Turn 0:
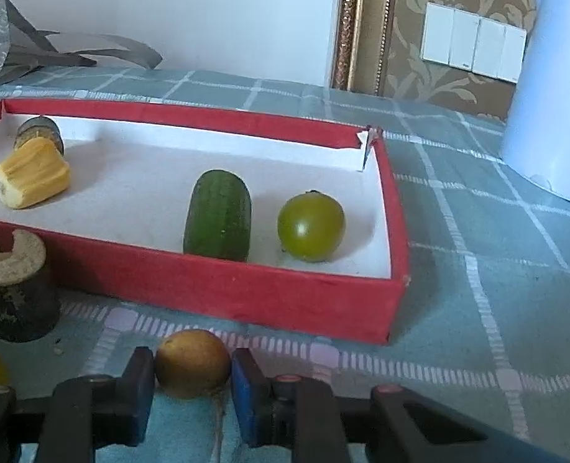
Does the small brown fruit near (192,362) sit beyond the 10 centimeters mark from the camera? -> yes
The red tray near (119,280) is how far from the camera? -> about 18.9 centimeters
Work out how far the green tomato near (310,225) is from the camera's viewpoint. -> about 22.4 centimeters
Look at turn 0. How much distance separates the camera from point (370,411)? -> about 8.9 centimeters
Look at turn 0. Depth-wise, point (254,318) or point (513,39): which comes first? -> point (254,318)
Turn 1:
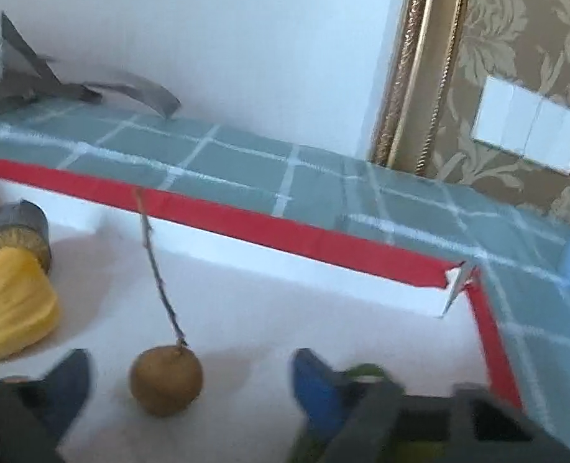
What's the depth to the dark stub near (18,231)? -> about 18.6 centimeters
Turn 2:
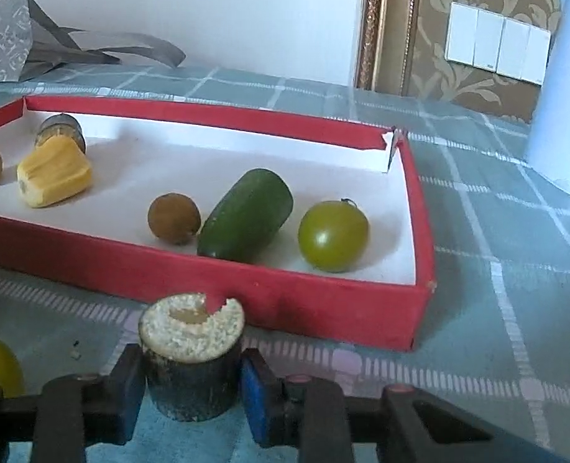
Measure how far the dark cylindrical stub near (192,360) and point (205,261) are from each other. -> about 5.8 centimeters
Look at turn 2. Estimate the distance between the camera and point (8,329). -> about 17.1 centimeters
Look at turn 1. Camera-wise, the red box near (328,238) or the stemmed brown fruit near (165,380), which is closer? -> the stemmed brown fruit
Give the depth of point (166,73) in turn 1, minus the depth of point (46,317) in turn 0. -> 50.3 centimeters
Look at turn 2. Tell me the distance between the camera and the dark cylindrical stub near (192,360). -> about 12.2 centimeters
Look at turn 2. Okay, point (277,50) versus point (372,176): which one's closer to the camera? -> point (372,176)
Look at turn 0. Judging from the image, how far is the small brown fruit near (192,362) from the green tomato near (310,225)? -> about 10.6 centimeters
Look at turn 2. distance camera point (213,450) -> about 14.2 centimeters
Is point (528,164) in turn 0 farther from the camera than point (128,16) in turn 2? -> no
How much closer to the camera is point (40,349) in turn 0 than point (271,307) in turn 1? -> 7.0 centimeters
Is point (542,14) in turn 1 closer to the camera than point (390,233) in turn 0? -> no
